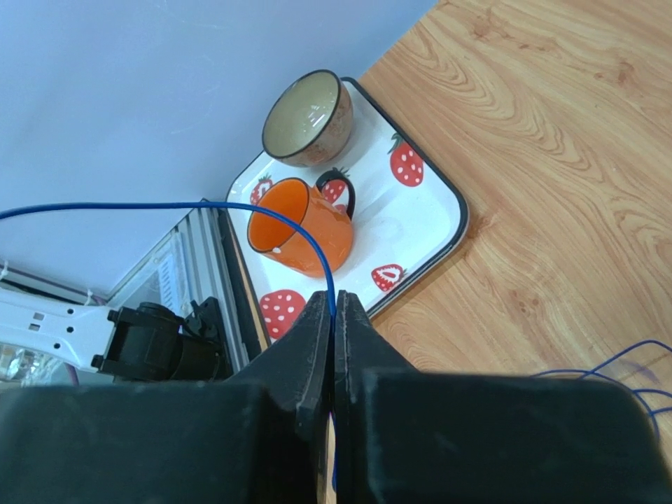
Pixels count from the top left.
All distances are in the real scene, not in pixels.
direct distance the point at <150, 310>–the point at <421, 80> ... 41.9 cm
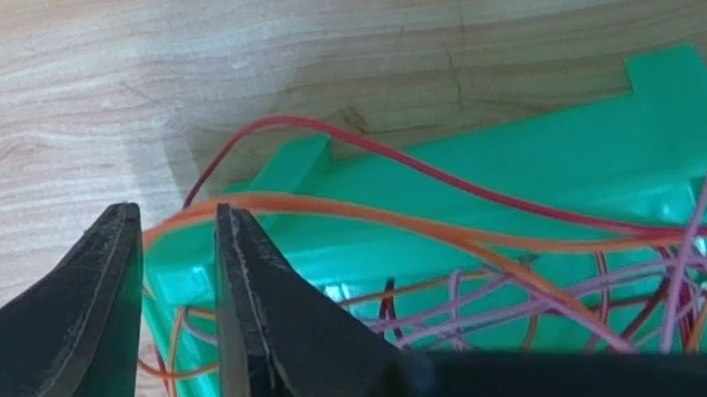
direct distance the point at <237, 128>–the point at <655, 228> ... 12.5 cm
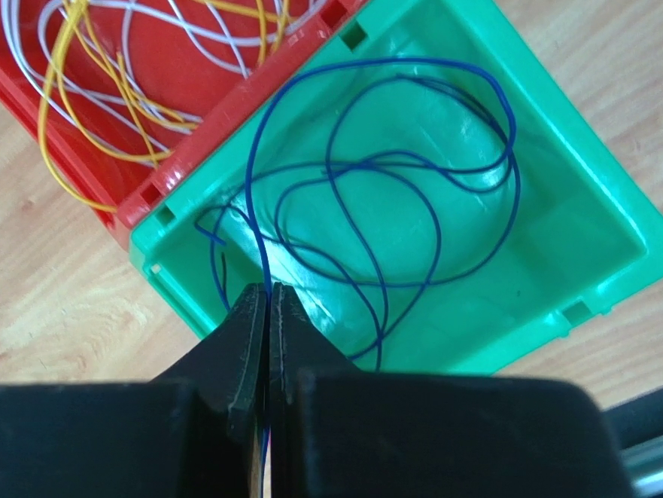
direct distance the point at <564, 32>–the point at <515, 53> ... 9.0 cm
